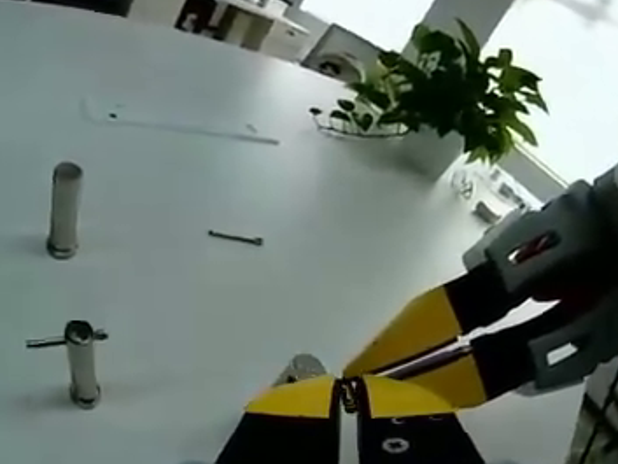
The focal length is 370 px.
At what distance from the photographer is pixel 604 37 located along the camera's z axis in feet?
5.292

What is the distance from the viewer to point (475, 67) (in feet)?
2.354

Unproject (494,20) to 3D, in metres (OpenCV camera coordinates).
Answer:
(1.338, -1.558, 2.151)

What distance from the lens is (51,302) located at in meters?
0.193

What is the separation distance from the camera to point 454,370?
12.0 centimetres

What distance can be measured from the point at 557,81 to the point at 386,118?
2.048m

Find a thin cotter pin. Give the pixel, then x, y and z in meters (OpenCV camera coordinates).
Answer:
(433, 352), at (0.045, 0.045, 0.126)

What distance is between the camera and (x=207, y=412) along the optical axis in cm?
19.6

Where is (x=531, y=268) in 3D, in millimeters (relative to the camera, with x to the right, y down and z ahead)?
(86, 15, 125)

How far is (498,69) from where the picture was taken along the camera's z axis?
2.301 feet

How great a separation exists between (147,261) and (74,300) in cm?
7.1

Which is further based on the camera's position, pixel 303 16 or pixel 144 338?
pixel 303 16

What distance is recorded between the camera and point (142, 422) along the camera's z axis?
170mm

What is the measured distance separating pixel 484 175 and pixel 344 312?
117.4cm

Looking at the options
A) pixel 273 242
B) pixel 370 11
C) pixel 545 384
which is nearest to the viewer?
pixel 545 384

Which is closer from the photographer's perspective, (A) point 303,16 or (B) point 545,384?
(B) point 545,384

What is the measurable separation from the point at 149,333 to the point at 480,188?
1.052 metres

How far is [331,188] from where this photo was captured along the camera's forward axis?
1.715 feet
